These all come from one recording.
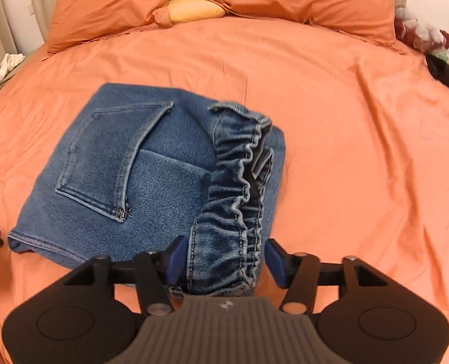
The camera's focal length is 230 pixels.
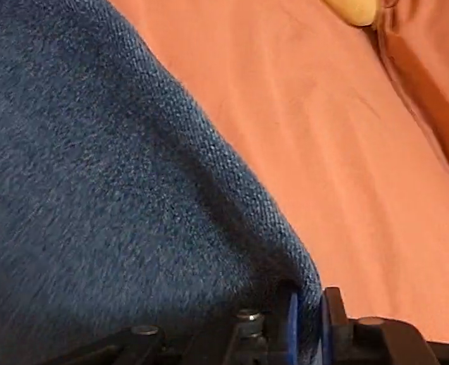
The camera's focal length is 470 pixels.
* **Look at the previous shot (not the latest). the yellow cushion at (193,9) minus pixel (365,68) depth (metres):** 0.18
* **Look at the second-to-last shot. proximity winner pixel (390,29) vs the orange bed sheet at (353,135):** orange bed sheet at (353,135)
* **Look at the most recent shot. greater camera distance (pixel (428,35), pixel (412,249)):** pixel (428,35)
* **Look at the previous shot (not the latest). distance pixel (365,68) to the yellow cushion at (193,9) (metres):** 0.56
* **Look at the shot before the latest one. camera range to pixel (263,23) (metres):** 0.56
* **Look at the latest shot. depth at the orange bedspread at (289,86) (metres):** 0.45
